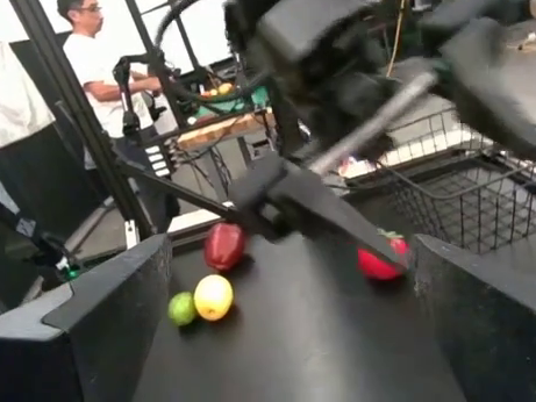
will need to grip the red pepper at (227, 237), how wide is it 7.0 cm.
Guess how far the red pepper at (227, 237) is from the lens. 67.6 cm.
